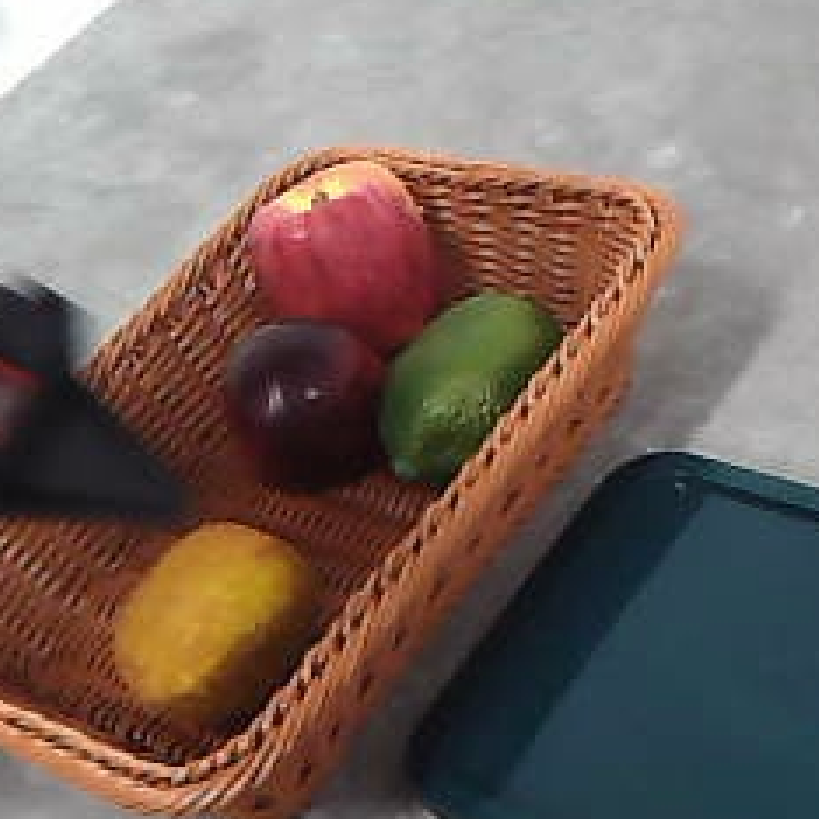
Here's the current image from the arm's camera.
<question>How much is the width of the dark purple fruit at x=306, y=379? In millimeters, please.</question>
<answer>52</answer>
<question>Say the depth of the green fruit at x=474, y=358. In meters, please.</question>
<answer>0.537</answer>
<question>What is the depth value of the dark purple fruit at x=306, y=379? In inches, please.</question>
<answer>21.5</answer>
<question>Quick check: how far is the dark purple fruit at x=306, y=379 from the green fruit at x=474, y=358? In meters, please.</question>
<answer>0.059</answer>
